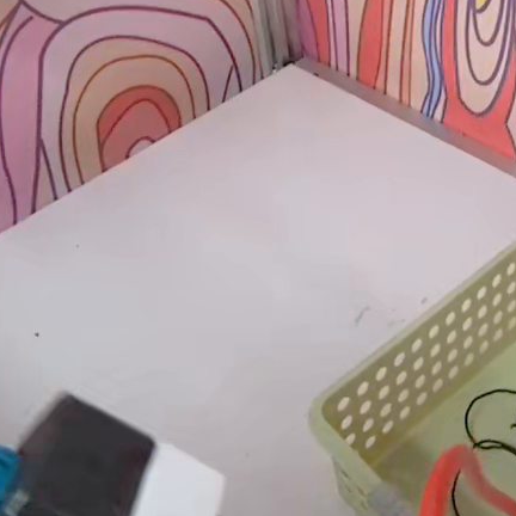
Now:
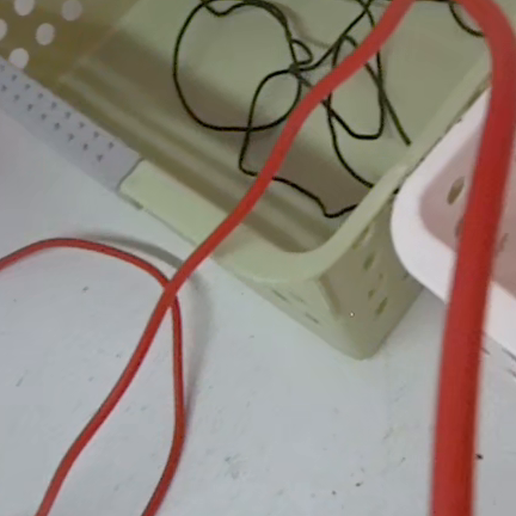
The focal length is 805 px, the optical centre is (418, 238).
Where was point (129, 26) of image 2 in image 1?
[415, 439]
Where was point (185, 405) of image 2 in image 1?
out of view
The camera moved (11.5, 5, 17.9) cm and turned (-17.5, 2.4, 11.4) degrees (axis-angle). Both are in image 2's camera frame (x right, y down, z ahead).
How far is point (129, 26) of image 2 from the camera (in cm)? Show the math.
In image 1: (415, 439)
Lens distortion: small, but non-square pixels can throw off triangulation
Estimated depth ≈ 36.2 cm
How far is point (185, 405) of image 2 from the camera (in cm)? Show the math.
In image 1: out of view, so can't triangulate
Estimated depth ≈ 27.6 cm
